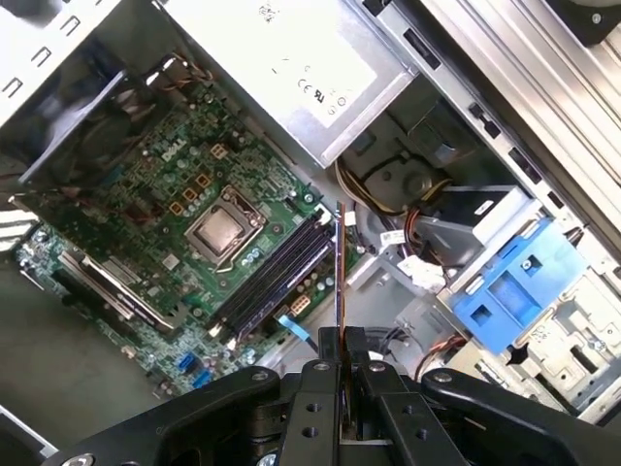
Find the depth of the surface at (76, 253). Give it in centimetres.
35.9 cm
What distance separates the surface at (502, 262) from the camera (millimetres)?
239 mm
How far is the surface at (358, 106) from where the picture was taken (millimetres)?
227 mm
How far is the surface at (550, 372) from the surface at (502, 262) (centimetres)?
8.6 cm
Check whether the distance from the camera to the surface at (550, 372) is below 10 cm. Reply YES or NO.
NO
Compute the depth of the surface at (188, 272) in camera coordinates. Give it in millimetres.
376 mm
